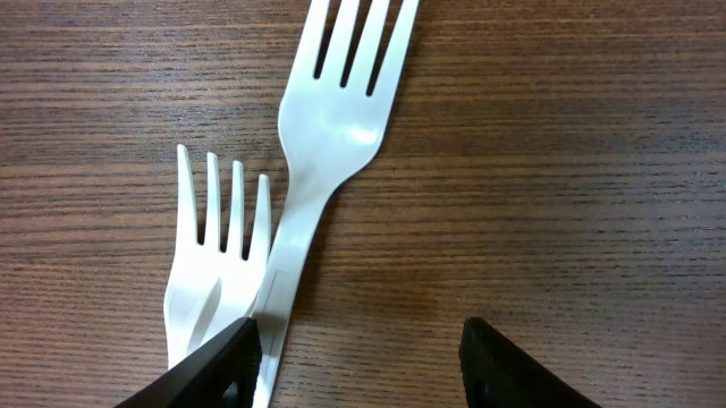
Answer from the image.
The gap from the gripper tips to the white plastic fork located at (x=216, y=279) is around 4 cm.
